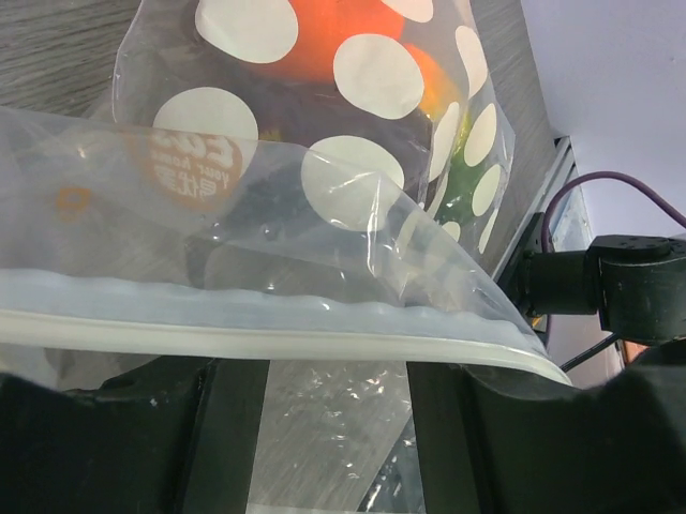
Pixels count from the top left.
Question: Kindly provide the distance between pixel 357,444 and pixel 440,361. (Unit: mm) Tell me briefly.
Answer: Around 172 millimetres, point to point.

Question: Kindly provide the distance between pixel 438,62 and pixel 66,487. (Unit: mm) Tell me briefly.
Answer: Around 146 millimetres, point to point.

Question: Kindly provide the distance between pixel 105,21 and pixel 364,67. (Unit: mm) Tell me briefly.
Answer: Around 103 millimetres, point to point.

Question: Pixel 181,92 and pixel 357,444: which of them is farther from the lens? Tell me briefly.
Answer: Farther: pixel 357,444

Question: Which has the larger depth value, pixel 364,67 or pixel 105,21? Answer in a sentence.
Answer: Pixel 105,21, it's more distant.

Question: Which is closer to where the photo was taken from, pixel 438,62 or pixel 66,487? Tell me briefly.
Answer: Pixel 66,487, it seems.

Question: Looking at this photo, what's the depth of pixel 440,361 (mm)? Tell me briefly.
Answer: About 92 millimetres.

